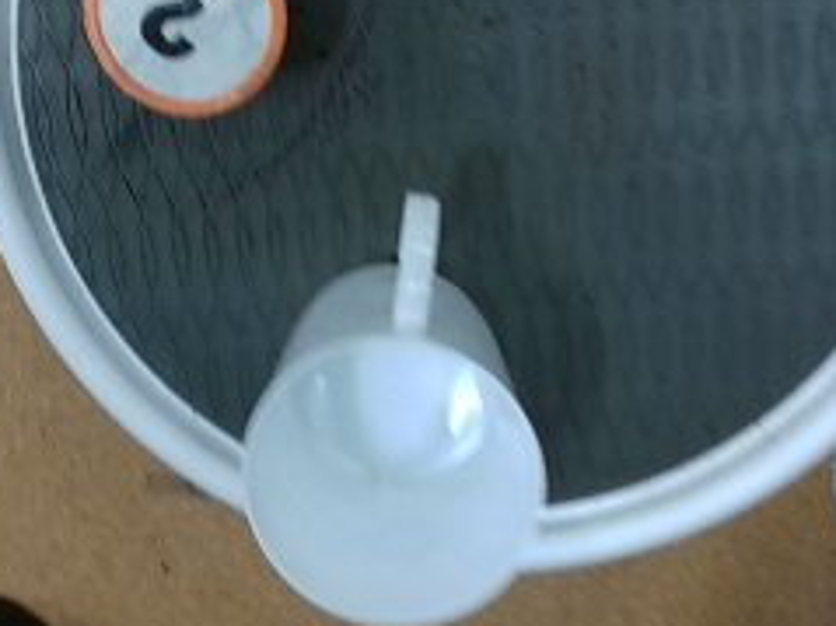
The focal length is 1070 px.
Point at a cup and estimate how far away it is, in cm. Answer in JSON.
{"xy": [397, 466], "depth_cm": 32.1}
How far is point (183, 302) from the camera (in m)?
0.34
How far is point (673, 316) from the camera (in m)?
0.33
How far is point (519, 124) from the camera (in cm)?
31.8
